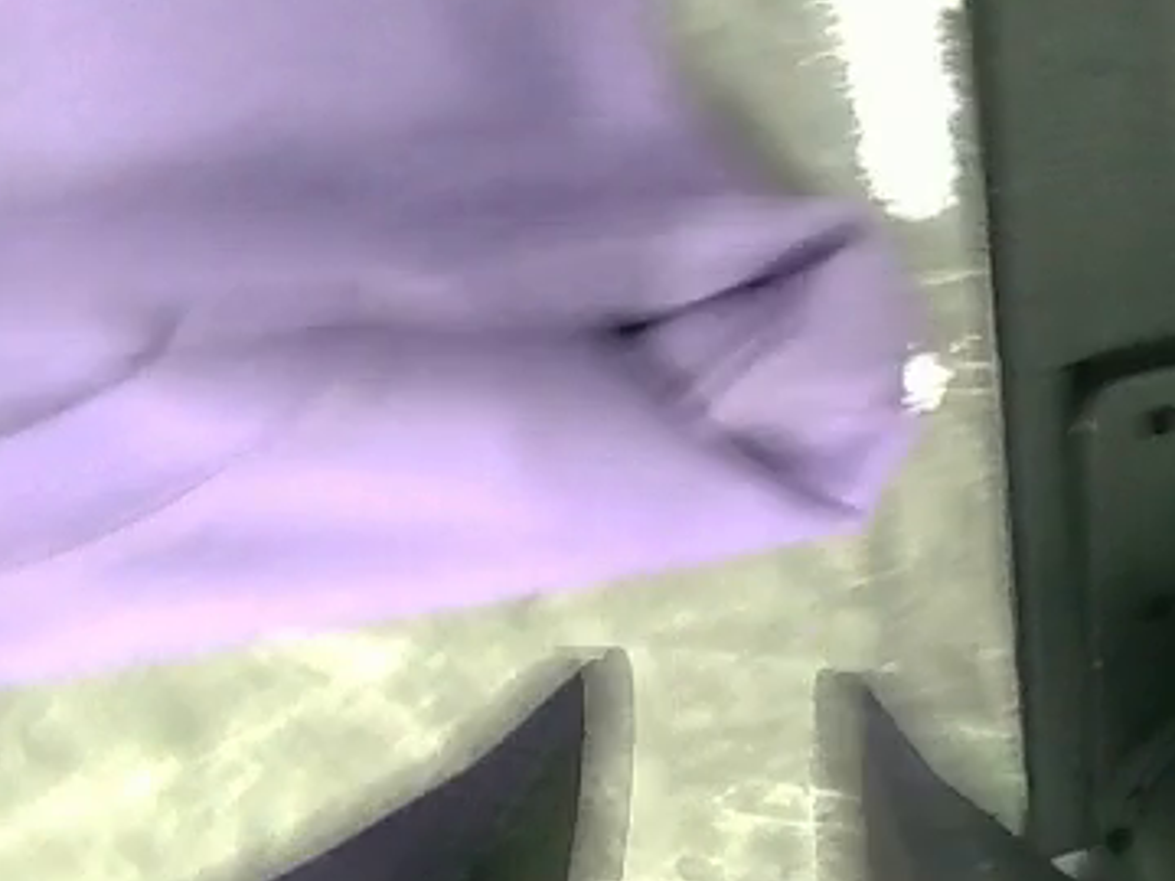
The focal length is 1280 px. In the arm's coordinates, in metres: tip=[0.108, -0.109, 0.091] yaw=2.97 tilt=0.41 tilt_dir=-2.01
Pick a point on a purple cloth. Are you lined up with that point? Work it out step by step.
Purple cloth: pixel (249, 243)
Where the gripper would land: (693, 465)
Offset right in the picture ~ -0.070 m
Offset up in the picture ~ 0.033 m
Picture right, in the arm's axes = (cos(yaw), sin(yaw)) = (cos(2.97), sin(2.97)) = (-0.985, 0.171)
Picture up, in the arm's axes = (-sin(yaw), cos(yaw)) = (-0.171, -0.985)
Move = offset right * picture right + offset up * picture up = -0.070 * (-0.985, 0.171) + 0.033 * (-0.171, -0.985) = (0.063, -0.044) m
Goal = tip + move = (0.108, -0.109) + (0.063, -0.044) = (0.171, -0.153) m
Length of the move = sqrt(0.063**2 + (-0.044)**2) = 0.077 m
Lined up (within 0.02 m)? 0.077 >= 0.02, so no
